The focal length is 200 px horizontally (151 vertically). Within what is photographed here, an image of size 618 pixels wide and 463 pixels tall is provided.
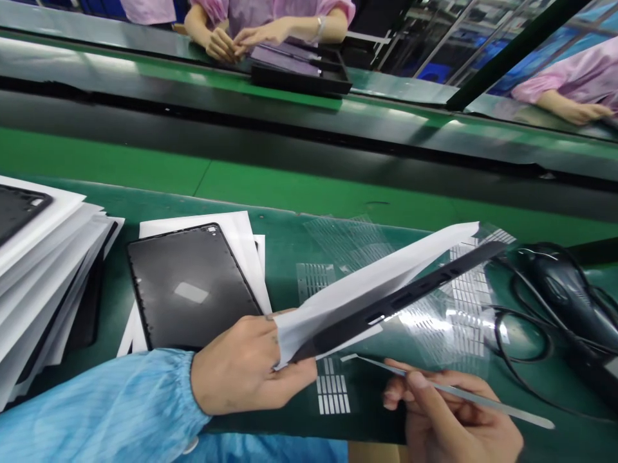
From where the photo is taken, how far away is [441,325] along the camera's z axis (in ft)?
1.02

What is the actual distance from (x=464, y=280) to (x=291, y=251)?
0.898 feet

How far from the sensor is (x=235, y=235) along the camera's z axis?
0.875 feet

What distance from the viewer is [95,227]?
166 mm

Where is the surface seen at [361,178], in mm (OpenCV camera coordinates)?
(116, -165, 518)

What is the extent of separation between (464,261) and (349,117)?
75.8 cm

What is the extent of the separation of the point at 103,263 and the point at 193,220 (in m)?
0.13

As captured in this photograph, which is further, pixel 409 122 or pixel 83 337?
pixel 409 122

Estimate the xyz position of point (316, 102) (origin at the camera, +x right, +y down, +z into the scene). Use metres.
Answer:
(0.015, -0.512, 0.630)

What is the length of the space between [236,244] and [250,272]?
0.175 ft

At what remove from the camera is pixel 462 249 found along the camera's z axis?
403 mm

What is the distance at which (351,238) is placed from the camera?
34.9cm

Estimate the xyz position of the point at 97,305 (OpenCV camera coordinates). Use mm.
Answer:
(-235, 110, 173)

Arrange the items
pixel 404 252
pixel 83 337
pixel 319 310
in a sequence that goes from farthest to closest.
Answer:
pixel 83 337
pixel 404 252
pixel 319 310

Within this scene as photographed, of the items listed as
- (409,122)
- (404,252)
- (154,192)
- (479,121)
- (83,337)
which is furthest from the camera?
(479,121)

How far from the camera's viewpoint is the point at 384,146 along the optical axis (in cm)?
53.8

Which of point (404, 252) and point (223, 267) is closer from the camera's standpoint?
point (404, 252)

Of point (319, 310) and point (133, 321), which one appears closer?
point (319, 310)

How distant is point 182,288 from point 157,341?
0.07 meters

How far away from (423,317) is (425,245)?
236 millimetres

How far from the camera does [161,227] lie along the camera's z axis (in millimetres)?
235

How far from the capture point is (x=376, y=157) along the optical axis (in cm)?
53.0

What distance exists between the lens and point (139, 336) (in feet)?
0.56
